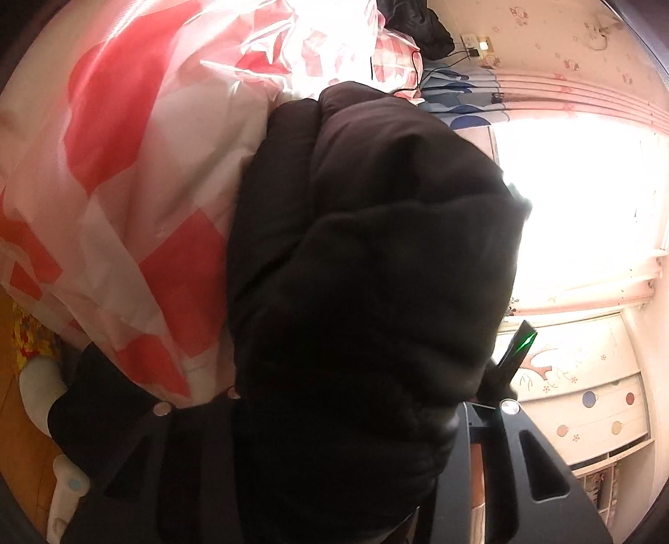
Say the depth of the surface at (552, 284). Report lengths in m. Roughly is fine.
1.28
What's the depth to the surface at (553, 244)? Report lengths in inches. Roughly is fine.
46
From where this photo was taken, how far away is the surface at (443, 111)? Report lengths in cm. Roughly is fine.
87
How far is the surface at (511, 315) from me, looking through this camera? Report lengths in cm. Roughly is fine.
154
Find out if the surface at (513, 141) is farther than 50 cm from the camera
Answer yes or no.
yes
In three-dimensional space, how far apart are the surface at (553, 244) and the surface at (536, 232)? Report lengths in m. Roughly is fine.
0.17
